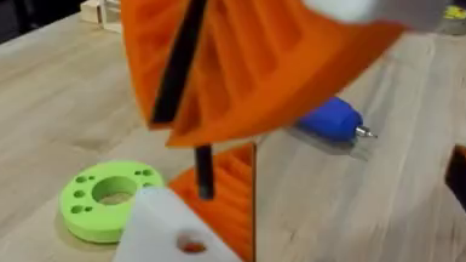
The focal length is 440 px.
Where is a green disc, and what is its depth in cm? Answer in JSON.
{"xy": [99, 192], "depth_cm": 39.1}
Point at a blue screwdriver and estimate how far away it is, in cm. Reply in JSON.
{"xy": [331, 121], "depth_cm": 46.5}
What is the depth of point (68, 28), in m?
0.73
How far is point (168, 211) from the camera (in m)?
0.12
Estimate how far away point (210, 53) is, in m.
0.12
